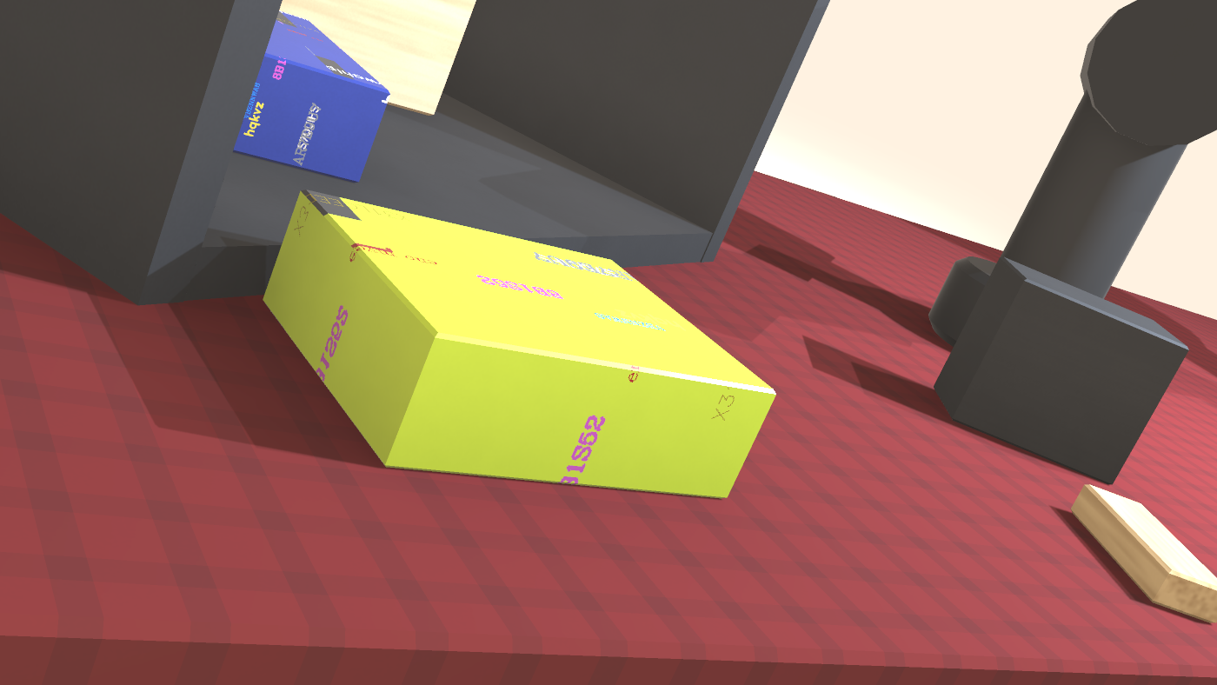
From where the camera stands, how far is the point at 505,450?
0.267 metres

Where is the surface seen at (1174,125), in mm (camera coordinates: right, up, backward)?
(229, 88, -541)

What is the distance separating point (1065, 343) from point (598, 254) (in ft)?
0.530

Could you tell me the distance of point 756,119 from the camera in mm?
525

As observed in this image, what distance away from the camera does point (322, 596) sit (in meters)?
0.204

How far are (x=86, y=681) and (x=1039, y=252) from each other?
0.480 metres

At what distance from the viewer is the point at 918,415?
1.482 feet

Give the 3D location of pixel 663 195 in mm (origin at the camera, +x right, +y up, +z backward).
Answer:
(23, 60, -546)

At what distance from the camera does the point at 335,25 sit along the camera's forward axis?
0.488 metres

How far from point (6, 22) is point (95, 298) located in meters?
0.067

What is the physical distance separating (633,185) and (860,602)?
29.6 cm

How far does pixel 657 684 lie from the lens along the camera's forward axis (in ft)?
0.772

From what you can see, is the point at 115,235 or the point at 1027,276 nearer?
the point at 115,235

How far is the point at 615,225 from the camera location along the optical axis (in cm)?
47.6

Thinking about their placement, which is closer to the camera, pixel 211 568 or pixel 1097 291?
pixel 211 568

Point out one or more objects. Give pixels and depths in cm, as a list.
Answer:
- block (1148, 553): 37.2 cm

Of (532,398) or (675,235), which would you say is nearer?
(532,398)

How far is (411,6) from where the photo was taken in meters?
0.501
